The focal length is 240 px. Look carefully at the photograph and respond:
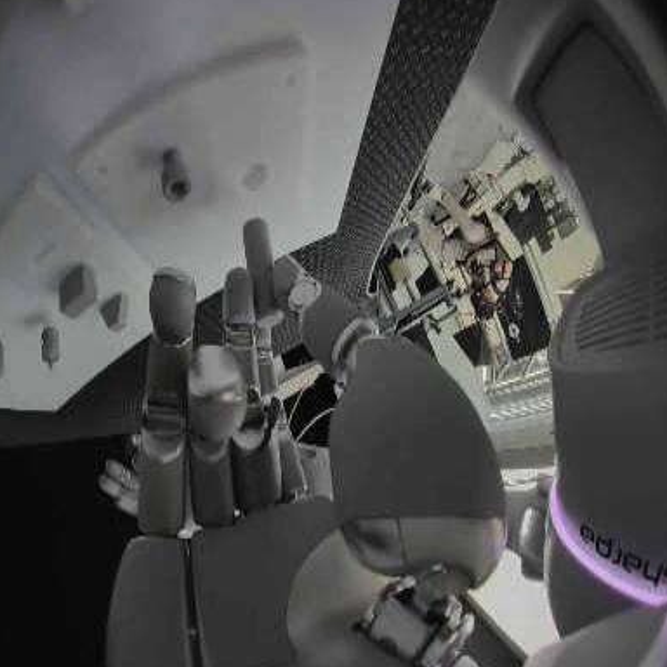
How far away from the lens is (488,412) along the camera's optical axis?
3.418 meters

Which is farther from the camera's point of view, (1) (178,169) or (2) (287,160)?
(2) (287,160)

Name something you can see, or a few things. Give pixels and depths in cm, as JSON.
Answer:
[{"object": "short peg", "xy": [176, 172], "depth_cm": 7.7}, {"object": "square plate", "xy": [204, 146], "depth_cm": 9.2}]

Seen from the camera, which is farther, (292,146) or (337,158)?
(337,158)

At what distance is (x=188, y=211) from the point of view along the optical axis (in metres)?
0.117

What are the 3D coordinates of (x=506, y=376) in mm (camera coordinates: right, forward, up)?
(2700, 3064, -458)

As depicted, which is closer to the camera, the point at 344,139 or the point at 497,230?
the point at 344,139

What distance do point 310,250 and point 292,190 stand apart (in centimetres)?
9.7

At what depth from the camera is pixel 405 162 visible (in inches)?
8.11

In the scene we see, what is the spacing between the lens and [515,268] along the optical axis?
6.982ft

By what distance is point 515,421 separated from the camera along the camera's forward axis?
2.894 meters

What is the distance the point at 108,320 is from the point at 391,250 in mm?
1281

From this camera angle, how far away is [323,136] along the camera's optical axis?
0.133 m

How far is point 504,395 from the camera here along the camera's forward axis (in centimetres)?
312.4

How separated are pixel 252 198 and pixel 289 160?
0.105 ft

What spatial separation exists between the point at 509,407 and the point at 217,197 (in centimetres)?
416.1

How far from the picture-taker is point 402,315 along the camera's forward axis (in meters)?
1.173

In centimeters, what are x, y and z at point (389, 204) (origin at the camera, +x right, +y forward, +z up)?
(6.9, 26.3, 12.4)
